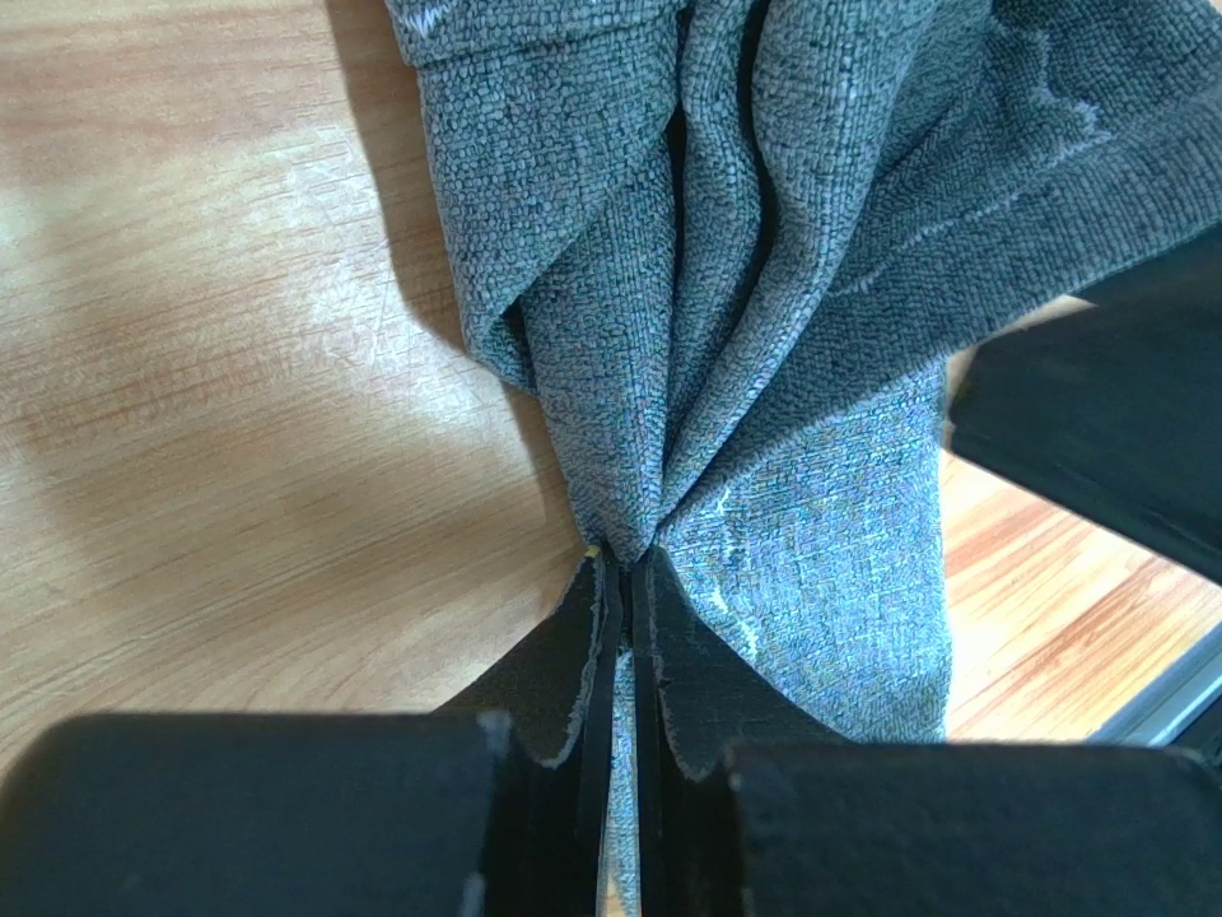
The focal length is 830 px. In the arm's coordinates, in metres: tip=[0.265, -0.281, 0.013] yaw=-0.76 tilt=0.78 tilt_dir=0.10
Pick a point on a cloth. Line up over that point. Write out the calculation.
Cloth: at (760, 287)
Where the gripper would land: (605, 557)
Error right in the picture: about 0.014 m
Error up in the picture: about 0.051 m
Picture right, in the arm's axes = (cos(yaw), sin(yaw)) = (cos(-0.76), sin(-0.76)) = (0.725, -0.689)
Picture up, in the arm's axes = (-sin(yaw), cos(yaw)) = (0.689, 0.725)
Move = error right * picture right + error up * picture up = 0.014 * (0.725, -0.689) + 0.051 * (0.689, 0.725) = (0.045, 0.027) m
Target = tip + move = (0.265, -0.281) + (0.045, 0.027) = (0.310, -0.254) m
Length of the move = sqrt(0.045^2 + 0.027^2) = 0.052 m
Lined up before moving (within 0.02 m)? 0.052 >= 0.02, so no
